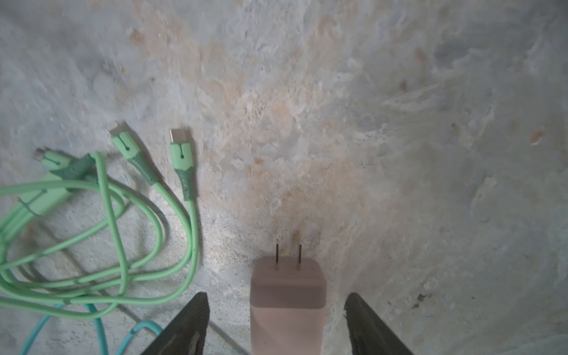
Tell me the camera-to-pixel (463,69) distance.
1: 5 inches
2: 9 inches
1
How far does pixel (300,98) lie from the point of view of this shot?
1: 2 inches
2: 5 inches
2
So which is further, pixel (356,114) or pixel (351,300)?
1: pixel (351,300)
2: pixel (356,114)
2
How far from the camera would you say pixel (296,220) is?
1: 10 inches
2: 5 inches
2
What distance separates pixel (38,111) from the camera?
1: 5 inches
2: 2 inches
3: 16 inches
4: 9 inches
1
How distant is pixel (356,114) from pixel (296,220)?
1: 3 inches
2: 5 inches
1
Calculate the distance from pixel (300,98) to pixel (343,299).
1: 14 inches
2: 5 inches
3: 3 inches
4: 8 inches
2
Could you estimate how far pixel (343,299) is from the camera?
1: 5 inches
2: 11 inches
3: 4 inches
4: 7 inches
1
